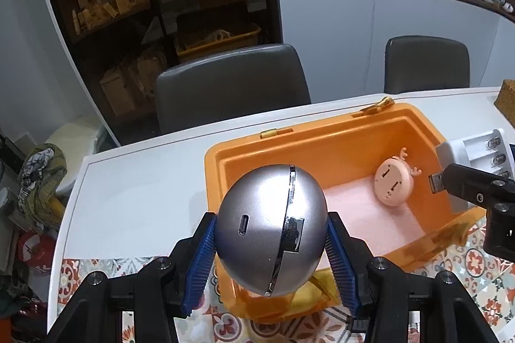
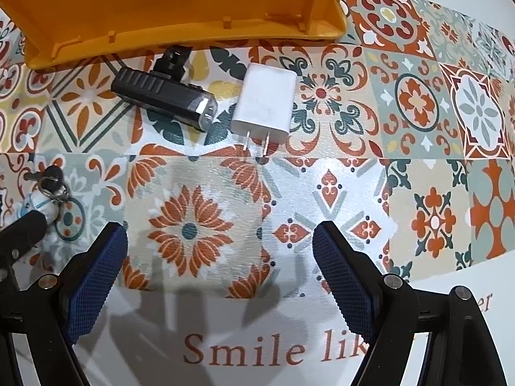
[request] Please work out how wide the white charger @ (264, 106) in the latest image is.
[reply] 3.6 cm.
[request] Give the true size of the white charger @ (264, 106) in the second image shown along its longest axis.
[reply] 5.1 cm.
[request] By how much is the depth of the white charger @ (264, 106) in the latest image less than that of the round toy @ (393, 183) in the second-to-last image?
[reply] 15.1 cm.
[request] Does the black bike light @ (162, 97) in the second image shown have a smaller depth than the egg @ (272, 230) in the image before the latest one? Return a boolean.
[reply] False
